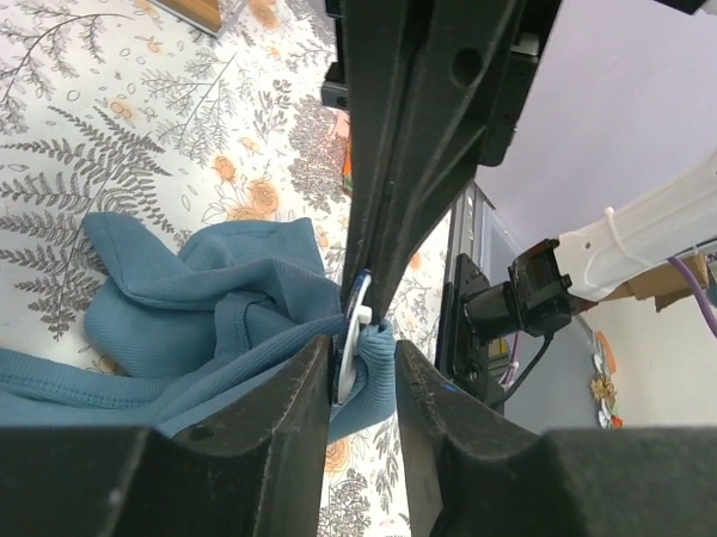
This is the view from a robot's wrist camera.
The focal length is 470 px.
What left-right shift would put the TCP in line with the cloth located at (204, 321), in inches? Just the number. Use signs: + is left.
3.8
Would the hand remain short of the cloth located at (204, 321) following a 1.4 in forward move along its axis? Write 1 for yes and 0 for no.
1
